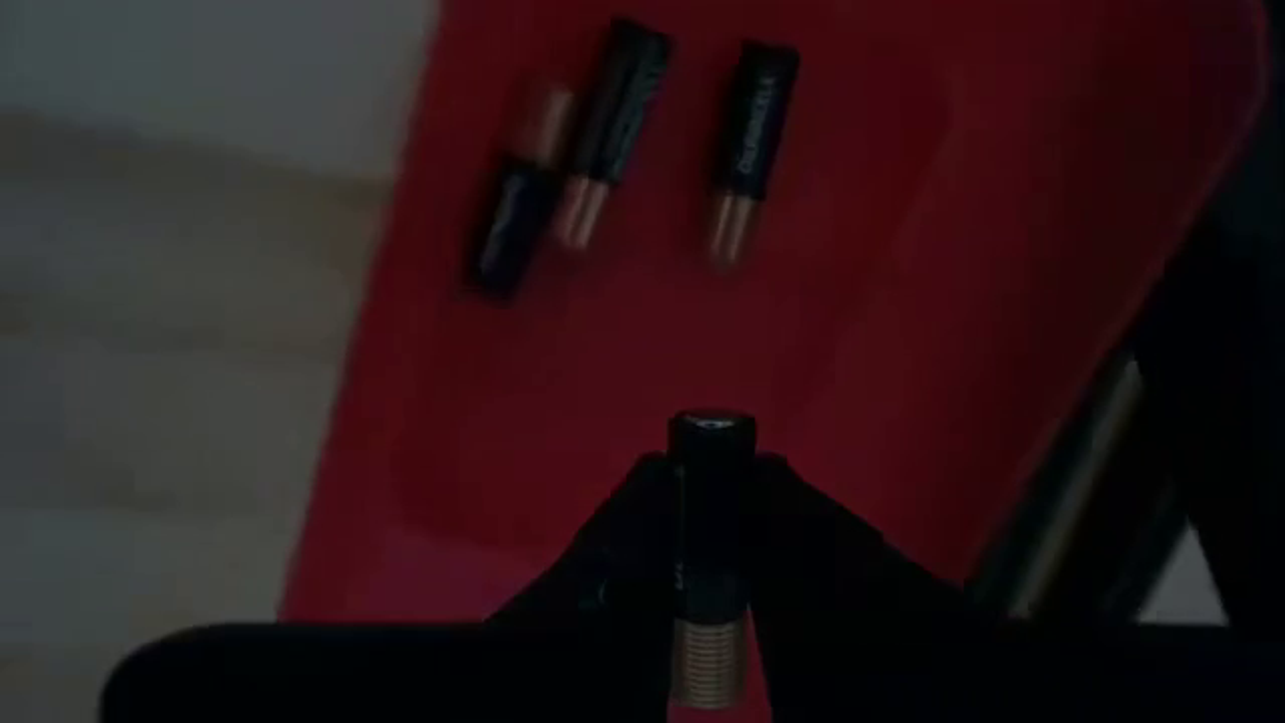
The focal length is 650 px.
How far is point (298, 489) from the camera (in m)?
0.18
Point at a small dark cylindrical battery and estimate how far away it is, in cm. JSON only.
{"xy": [765, 77], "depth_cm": 14.2}
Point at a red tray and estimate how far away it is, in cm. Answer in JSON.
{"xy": [1014, 131], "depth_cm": 16.7}
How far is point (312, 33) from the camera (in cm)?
13.7
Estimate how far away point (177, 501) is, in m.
0.17
